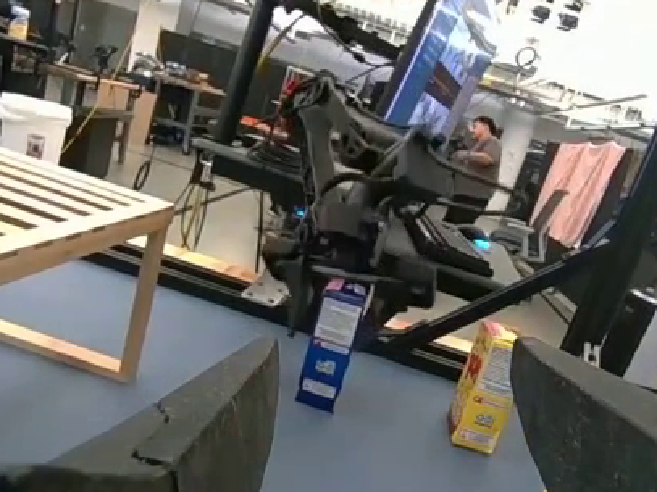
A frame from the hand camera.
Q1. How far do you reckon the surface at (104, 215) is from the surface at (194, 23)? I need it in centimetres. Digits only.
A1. 512.2

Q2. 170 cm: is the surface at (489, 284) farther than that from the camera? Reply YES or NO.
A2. NO

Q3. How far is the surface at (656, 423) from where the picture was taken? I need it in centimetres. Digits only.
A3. 6.6

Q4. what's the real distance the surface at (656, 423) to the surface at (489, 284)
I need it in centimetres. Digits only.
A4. 102.7

